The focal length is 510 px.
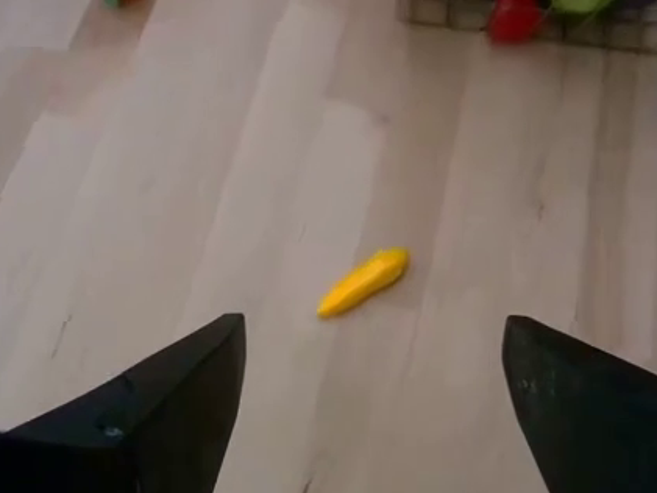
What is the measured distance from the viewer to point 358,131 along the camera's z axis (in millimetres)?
351

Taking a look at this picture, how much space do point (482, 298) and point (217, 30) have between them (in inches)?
10.59

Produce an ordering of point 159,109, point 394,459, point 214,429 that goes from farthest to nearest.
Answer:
point 159,109 → point 394,459 → point 214,429

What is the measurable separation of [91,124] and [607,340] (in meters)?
0.368

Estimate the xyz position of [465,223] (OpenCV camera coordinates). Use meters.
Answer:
(0.090, -0.015, 0.333)

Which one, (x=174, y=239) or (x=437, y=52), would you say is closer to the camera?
(x=174, y=239)

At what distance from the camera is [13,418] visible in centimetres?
28.6

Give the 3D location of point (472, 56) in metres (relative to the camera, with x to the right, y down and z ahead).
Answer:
(0.105, -0.139, 0.374)

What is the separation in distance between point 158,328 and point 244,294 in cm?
5.6

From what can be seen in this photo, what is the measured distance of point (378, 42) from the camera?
37.5 cm

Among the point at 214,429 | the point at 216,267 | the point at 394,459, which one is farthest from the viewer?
the point at 216,267

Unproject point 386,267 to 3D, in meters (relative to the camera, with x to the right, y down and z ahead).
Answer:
(0.034, 0.013, 0.304)

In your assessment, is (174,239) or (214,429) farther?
(174,239)

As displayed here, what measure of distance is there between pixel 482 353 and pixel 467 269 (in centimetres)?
5.3

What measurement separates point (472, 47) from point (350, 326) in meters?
0.227

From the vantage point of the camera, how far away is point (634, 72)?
0.375m

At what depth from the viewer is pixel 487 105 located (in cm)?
36.1

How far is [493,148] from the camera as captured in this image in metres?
0.351

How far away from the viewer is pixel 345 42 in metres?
0.375

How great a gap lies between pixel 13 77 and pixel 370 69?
0.256m

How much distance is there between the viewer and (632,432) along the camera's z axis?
6.7 centimetres

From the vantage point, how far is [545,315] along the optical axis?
315mm
